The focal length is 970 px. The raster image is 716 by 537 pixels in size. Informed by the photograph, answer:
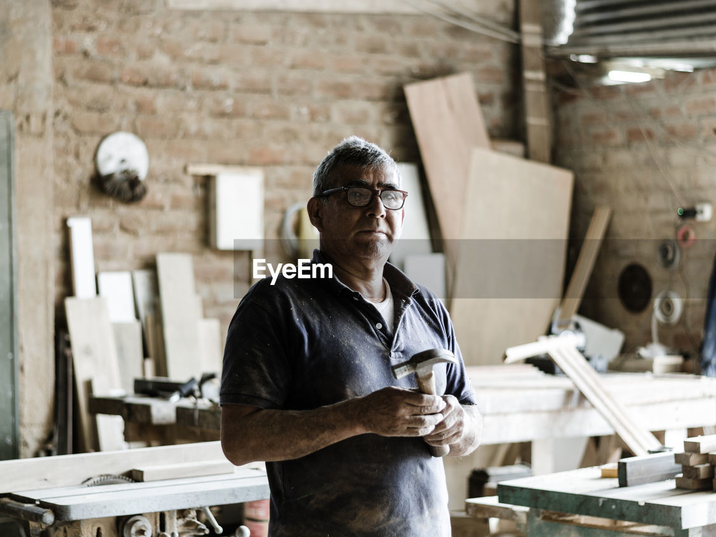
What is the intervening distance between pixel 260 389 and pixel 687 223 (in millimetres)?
4250

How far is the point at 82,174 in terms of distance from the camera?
5203 mm

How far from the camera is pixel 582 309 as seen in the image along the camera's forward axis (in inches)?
247

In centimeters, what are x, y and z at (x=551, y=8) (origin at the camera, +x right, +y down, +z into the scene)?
(124, -166, 620)

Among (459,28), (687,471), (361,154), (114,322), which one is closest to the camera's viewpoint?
(361,154)

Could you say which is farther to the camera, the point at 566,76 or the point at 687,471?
the point at 566,76

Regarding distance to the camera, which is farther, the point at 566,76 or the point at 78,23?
the point at 566,76

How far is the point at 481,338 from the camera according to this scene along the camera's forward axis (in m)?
5.76

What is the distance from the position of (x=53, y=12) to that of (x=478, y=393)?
308 centimetres

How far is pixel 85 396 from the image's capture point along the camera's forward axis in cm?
495

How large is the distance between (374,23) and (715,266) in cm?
247

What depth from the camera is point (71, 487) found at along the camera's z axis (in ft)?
9.37

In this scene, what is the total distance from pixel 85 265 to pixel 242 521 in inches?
68.1

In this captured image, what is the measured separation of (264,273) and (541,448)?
1.78 m

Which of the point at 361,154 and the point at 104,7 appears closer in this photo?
the point at 361,154

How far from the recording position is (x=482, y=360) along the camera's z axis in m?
5.77

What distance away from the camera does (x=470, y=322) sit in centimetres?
575

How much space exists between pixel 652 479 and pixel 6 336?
10.1 feet

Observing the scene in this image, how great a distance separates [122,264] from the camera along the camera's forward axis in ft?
17.4

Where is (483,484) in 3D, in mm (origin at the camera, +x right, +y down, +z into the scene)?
(531, 913, 4107)

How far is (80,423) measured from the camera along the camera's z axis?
16.4 feet

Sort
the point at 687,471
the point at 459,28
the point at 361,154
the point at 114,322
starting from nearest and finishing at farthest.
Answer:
the point at 361,154
the point at 687,471
the point at 114,322
the point at 459,28

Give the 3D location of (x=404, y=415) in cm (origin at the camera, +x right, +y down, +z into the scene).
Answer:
(9, 28, 183)
